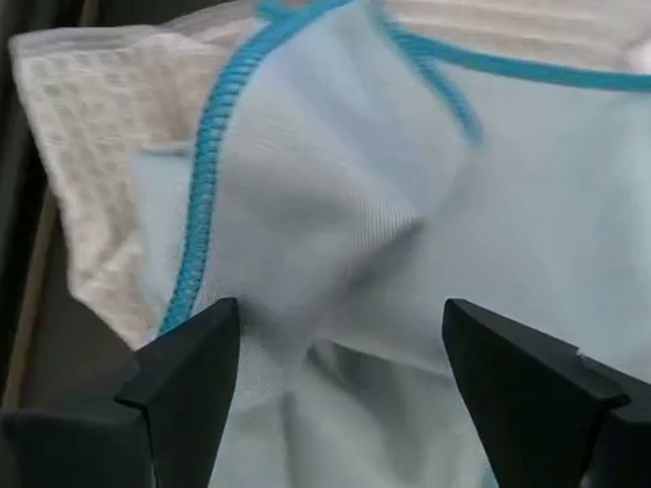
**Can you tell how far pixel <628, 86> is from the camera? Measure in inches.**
6.1

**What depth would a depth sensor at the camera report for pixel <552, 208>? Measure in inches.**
6.1

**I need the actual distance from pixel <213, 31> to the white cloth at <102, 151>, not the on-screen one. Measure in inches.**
2.3

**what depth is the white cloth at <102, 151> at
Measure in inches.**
5.8

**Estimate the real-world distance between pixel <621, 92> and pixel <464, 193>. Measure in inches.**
2.6

